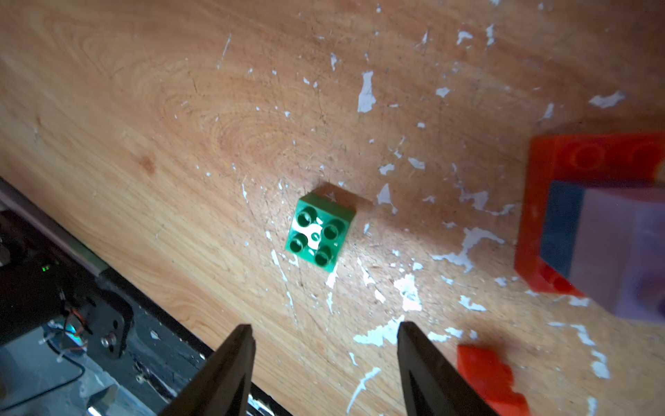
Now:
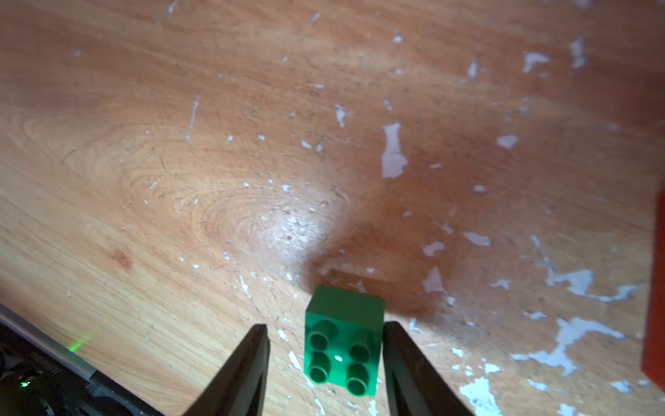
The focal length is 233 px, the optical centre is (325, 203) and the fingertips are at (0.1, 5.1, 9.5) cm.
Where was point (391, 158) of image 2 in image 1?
[365, 97]
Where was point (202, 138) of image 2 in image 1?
[229, 68]
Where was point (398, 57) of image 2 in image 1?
[377, 23]
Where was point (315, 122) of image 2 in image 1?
[315, 64]
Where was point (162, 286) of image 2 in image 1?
[177, 189]
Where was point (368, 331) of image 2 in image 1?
[338, 221]
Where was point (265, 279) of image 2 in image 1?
[261, 187]
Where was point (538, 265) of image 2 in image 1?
[454, 186]
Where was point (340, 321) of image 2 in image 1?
[320, 210]
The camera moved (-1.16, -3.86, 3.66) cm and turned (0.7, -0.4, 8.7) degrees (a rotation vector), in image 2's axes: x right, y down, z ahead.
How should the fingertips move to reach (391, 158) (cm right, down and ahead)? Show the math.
Match in image 1: (365, 97)
Lens distortion: small, but non-square pixels can throw off triangulation
Estimated depth: about 9.1 cm
Right of the camera: about 2.6 cm
Down from the camera: about -1.6 cm
Offset = (right, down, depth) - fingertips = (2.6, -1.6, 9.1) - (0.1, 5.1, 9.5) = (2.5, -6.7, -0.4) cm
Would the fingertips close on that exact spot? no
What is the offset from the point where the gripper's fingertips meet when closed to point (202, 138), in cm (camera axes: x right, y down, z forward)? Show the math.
Match in image 1: (229, 68)
Lens distortion: small, but non-square pixels can throw off triangulation
Estimated depth: about 11.3 cm
Right of the camera: about -6.0 cm
Down from the camera: about -2.9 cm
Offset = (right, down, depth) - fingertips = (-6.0, -2.9, 11.3) - (0.1, 5.1, 9.5) = (-6.1, -8.0, 1.8) cm
Would the fingertips close on that exact spot? no
